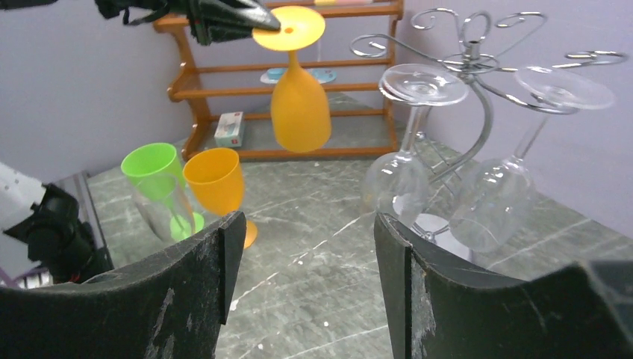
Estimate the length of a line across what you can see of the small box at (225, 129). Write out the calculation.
Real size ≈ 6.4 cm
Endpoints: (216, 129), (243, 129)
Apparent size = 243 - 216 = 27 px
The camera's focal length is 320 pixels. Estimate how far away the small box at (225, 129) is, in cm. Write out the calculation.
Distance = focal length · real size / apparent size = 320 · 6.4 / 27 = 75.9 cm
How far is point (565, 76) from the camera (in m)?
0.263
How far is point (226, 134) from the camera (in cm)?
75.4
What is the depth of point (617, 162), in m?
0.509
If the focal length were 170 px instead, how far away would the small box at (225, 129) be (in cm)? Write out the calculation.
Distance = focal length · real size / apparent size = 170 · 6.4 / 27 = 40.3 cm
